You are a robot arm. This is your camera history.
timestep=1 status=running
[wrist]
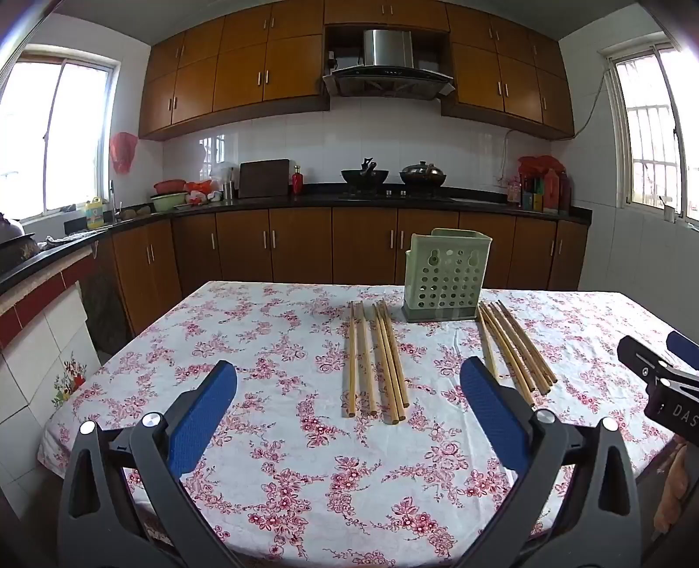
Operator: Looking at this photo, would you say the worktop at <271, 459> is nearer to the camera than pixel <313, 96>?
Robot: Yes.
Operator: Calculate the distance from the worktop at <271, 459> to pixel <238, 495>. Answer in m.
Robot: That's roughly 0.05 m.
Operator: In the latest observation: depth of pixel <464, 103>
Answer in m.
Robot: I'd estimate 1.41 m.
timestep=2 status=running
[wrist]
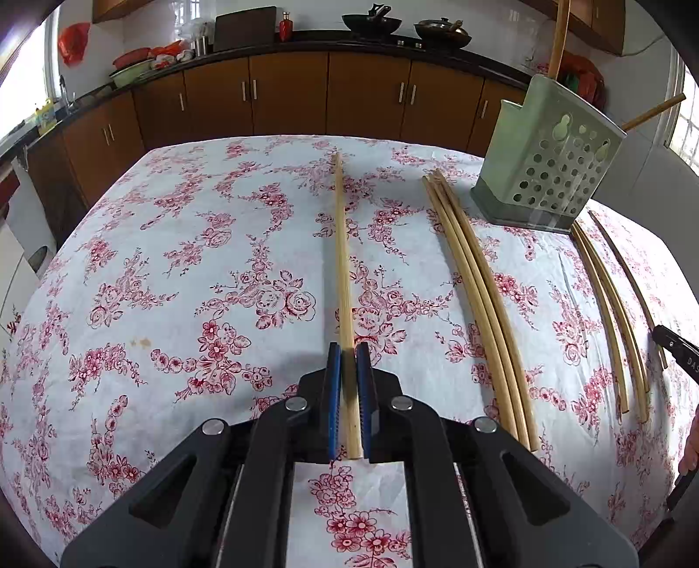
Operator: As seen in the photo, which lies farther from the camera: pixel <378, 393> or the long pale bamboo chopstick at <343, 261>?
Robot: My answer is the long pale bamboo chopstick at <343, 261>.
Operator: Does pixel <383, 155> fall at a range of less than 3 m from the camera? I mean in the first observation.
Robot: Yes.
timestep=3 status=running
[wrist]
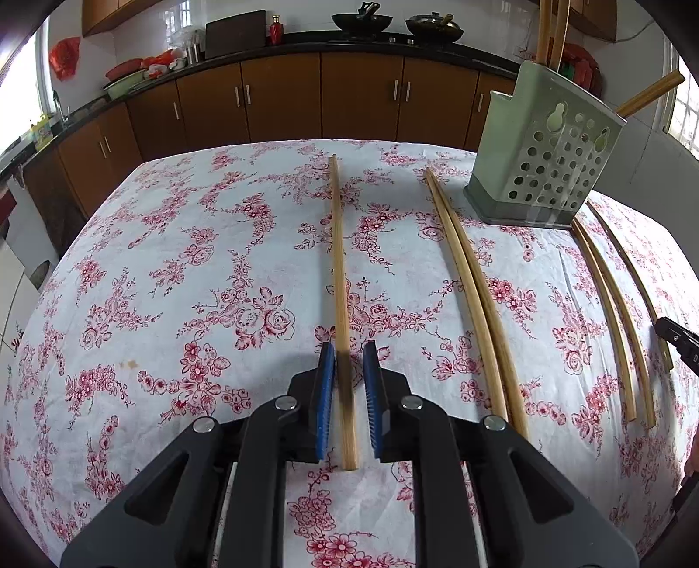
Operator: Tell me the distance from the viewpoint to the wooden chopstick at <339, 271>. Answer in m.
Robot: About 0.16 m from the camera.
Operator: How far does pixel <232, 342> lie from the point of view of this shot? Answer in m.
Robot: The depth is 0.13 m.
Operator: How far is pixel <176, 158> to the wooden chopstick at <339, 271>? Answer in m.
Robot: approx 0.31 m
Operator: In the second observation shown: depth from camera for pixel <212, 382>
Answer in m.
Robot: Estimated at 0.11 m.
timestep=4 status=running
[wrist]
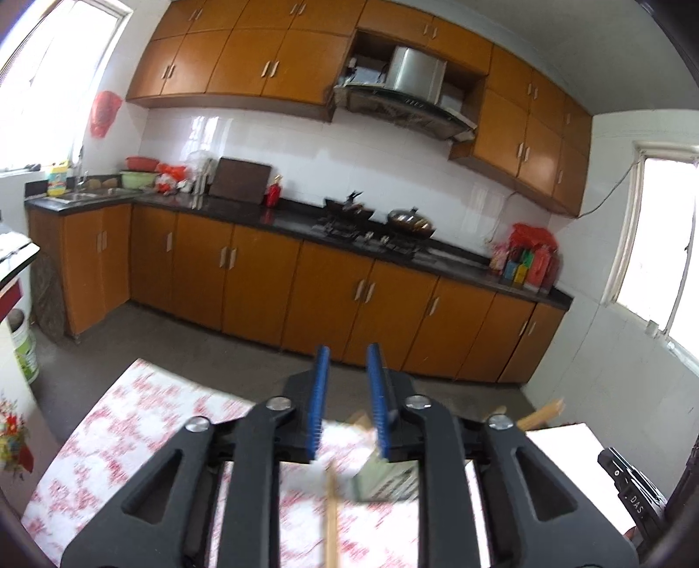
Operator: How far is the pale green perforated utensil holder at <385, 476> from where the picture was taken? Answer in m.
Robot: Depth: 0.26 m.
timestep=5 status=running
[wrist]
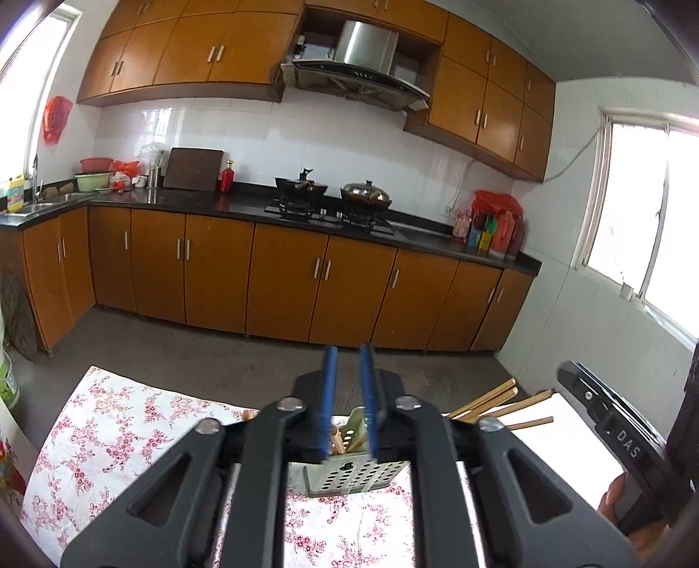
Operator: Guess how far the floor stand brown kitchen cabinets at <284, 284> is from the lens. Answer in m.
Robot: Estimated at 1.41 m.
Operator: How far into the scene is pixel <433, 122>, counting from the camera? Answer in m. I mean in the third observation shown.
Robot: Approximately 1.14 m.
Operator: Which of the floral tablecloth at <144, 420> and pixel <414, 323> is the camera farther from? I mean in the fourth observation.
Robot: Pixel <414, 323>, it's more distant.
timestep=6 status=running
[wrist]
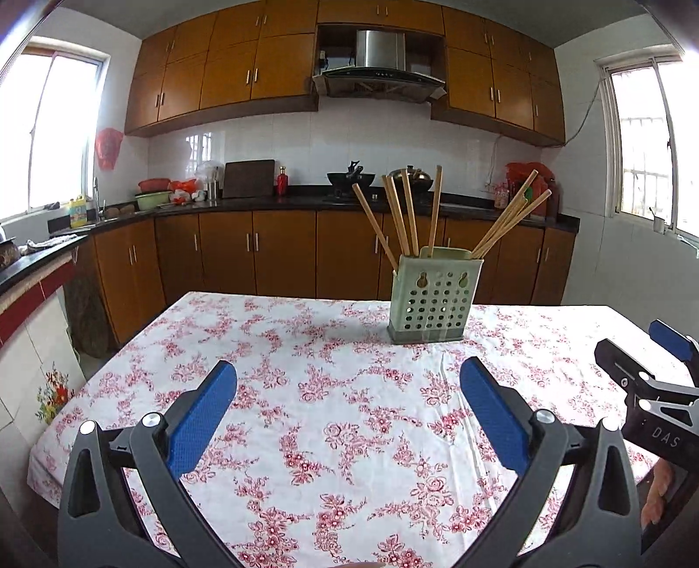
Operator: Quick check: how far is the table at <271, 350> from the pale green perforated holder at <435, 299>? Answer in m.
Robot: ~0.26 m
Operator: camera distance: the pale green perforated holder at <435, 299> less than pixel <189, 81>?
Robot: Yes.
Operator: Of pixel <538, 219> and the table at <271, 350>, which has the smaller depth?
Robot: Pretty sure it's the table at <271, 350>.
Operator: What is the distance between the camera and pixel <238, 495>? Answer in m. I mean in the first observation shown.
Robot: 0.15 m or so.
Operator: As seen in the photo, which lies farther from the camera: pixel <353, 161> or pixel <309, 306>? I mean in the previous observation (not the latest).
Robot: That's pixel <353, 161>.
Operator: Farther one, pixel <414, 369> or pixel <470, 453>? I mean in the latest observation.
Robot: I'd go with pixel <414, 369>.
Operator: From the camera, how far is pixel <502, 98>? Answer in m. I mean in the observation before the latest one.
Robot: Around 1.32 m.
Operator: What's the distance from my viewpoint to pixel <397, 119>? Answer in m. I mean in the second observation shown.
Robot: That's 1.15 m.
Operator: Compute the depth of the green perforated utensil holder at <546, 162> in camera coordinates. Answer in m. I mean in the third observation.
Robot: Roughly 0.16 m.
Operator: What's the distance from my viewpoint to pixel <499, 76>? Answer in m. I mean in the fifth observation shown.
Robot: Close to 1.24 m.
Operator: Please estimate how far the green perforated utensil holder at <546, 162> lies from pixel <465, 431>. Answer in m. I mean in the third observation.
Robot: ~0.21 m
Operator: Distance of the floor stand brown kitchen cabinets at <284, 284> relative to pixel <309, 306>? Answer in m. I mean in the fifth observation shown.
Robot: Somewhere around 0.20 m.
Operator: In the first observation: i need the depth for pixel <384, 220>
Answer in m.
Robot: 1.52 m or so.
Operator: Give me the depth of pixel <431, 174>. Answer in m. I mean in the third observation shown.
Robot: Close to 0.24 m.
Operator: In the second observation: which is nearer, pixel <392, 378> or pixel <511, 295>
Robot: Should be pixel <392, 378>.
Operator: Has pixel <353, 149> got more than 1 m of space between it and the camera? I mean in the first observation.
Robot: Yes.
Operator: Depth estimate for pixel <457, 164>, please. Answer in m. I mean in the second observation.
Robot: Its depth is about 0.28 m.
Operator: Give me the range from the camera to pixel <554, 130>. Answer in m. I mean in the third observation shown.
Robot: 0.13 m.
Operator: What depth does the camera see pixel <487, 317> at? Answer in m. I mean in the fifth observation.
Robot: It's roughly 1.75 m from the lens.
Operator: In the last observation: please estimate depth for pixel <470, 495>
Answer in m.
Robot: About 0.17 m.
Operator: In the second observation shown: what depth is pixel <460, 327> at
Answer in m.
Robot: About 0.15 m from the camera.
